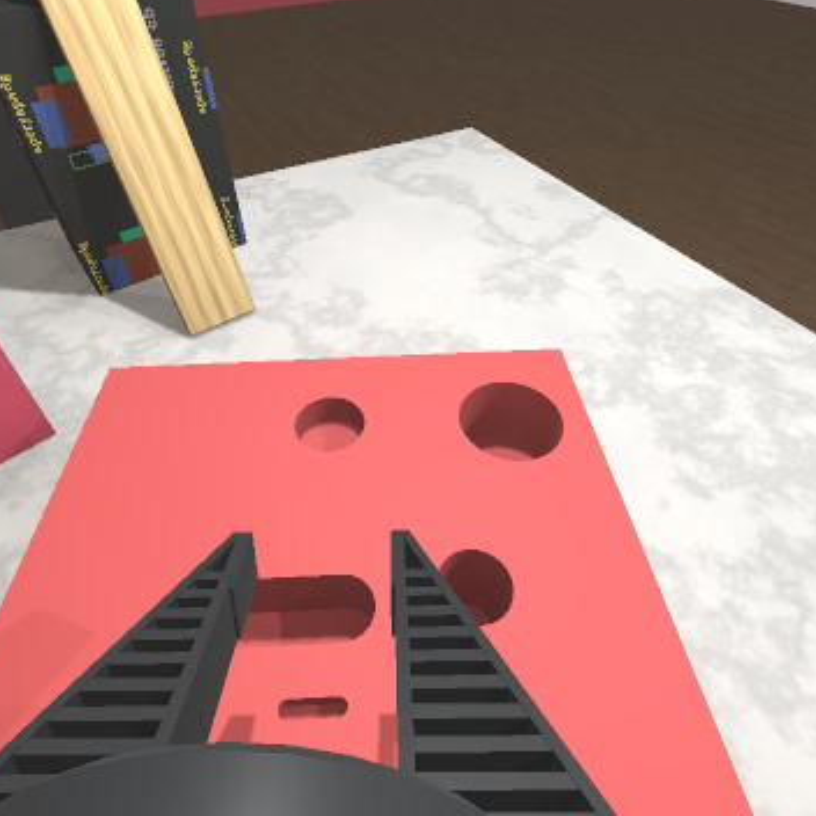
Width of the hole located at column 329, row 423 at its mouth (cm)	2.9 centimeters
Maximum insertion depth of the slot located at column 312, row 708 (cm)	0.7 centimeters
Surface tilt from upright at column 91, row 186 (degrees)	0°
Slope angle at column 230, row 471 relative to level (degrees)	0°
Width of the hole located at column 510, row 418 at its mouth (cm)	4.2 centimeters
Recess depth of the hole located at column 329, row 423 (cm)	1.4 centimeters
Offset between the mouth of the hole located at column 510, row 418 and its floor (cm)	3.7 centimeters
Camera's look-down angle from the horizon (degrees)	49°
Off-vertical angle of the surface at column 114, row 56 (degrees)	25°
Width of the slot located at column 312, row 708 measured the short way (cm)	0.5 centimeters
